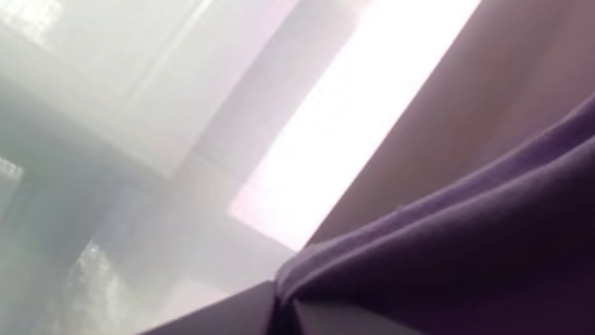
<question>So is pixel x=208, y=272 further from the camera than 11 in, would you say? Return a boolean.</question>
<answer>true</answer>
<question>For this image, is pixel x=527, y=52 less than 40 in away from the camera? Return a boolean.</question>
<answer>true</answer>
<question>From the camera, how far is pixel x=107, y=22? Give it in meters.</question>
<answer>about 0.496 m</answer>
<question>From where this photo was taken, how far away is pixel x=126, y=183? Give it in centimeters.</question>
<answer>about 57.9 cm</answer>
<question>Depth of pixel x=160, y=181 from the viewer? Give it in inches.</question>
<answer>about 23.6 in</answer>
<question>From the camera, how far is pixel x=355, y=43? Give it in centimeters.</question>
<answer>about 65.5 cm</answer>
